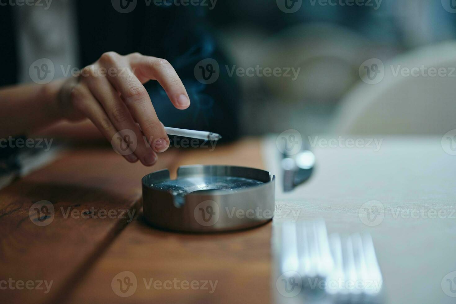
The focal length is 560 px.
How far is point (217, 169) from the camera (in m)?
0.49
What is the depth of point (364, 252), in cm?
38.7
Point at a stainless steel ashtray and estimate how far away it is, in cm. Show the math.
Pixel: (208, 198)
Edge pixels: (143, 200), (273, 196)
Apparent size = sqrt((273 - 143)^2 + (200 - 196)^2) = 130 px
Actual size ≈ 9.8 cm
Distance from the camera = focal length * actual size / apparent size = 560 * 9.8 / 130 = 42.2 cm
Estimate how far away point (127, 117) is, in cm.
51.6
